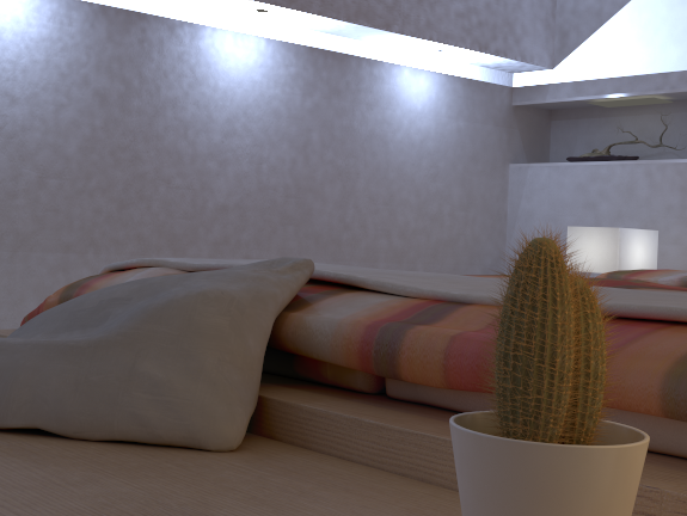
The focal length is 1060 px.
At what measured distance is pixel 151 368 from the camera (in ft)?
4.31

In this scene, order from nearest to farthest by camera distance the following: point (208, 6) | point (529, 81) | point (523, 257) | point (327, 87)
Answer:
point (523, 257), point (208, 6), point (327, 87), point (529, 81)

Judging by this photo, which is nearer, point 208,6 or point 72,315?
point 72,315

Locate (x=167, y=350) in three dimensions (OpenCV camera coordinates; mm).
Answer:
(-222, 117, 1331)

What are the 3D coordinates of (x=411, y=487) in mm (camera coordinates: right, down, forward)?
(72, 247, 1155)

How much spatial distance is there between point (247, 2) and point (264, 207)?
767 mm

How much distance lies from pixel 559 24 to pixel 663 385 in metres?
3.90

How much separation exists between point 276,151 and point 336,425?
277 cm

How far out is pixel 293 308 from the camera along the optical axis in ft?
5.10

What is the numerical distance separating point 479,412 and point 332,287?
0.81 meters

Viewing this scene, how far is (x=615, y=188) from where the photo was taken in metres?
4.52

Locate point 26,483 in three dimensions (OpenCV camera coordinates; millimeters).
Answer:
(-322, 229, 1071)

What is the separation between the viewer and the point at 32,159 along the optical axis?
10.8 ft

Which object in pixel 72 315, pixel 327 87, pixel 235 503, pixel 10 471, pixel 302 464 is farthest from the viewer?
pixel 327 87

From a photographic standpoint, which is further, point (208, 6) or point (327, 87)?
point (327, 87)

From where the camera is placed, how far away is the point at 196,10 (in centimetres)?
371

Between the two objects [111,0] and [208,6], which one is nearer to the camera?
[111,0]

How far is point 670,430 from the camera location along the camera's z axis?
1112 millimetres

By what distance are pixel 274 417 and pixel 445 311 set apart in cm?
26

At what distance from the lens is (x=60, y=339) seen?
1368 mm

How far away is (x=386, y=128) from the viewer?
4.37 m

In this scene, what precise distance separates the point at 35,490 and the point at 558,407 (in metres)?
0.55

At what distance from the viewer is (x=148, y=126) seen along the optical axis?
3594 millimetres
